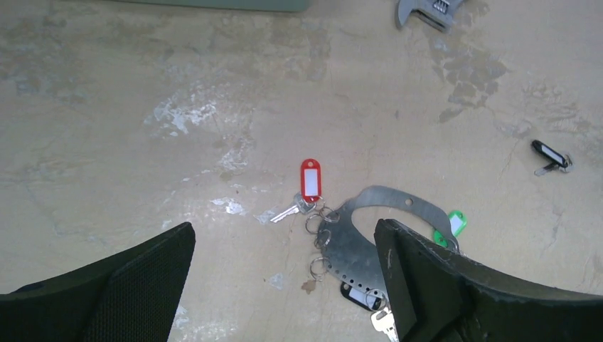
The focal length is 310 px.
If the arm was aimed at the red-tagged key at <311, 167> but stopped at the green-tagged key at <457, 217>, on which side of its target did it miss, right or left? right
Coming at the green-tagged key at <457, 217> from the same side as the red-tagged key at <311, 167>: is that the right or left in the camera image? left
